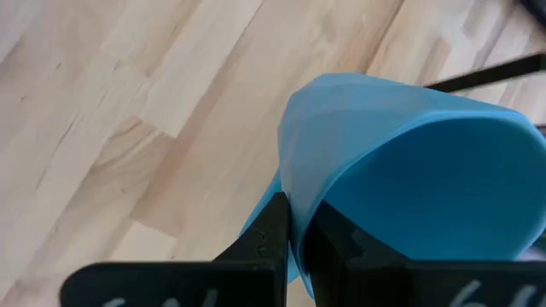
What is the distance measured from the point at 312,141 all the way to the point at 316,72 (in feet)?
0.697

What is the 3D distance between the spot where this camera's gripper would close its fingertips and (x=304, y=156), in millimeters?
19

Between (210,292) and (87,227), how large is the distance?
0.245m

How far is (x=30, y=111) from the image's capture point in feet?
0.703

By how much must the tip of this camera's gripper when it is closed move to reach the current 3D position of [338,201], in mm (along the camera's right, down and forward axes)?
(24, 6, 35)

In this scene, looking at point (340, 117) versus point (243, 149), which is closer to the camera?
point (340, 117)

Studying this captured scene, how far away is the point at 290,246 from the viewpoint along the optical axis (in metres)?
0.088

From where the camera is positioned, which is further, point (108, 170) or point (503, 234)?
point (108, 170)

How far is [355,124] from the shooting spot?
0.091 m

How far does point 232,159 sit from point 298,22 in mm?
158

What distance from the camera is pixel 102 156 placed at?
0.760 ft

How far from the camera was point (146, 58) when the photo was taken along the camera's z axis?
241mm

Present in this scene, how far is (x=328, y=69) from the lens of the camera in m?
0.301

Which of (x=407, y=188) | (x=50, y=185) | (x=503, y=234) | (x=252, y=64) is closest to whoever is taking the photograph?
(x=503, y=234)

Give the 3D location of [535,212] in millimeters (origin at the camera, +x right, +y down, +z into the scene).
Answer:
(101, 22, 105)

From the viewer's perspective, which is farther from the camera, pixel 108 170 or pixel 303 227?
pixel 108 170

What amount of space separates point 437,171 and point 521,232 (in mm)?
38

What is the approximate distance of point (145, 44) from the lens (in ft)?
0.790

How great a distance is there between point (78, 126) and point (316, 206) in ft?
0.746

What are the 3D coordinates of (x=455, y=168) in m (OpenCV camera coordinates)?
(0.084, 0.006, 0.125)

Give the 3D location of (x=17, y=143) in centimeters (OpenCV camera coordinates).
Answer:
(-19.7, -0.9, 21.2)

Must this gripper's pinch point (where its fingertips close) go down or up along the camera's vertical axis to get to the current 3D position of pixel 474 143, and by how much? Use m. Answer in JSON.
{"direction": "up", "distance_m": 0.023}

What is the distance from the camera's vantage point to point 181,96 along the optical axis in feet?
0.825

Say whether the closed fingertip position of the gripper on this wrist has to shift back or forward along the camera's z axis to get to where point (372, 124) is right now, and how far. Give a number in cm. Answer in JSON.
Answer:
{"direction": "back", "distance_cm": 2.4}

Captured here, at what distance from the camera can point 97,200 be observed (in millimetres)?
231

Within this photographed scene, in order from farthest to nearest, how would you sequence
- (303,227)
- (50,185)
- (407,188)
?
1. (50,185)
2. (407,188)
3. (303,227)

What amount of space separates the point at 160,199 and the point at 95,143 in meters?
0.071
